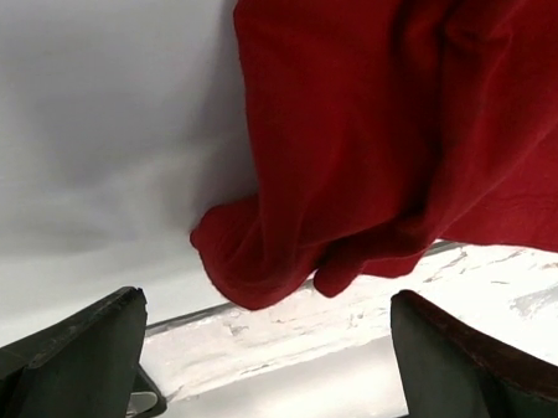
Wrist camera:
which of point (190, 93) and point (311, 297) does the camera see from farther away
point (311, 297)
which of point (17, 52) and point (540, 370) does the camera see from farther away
point (17, 52)
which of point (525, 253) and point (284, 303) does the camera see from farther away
point (525, 253)
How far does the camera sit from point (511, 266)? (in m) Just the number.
0.264
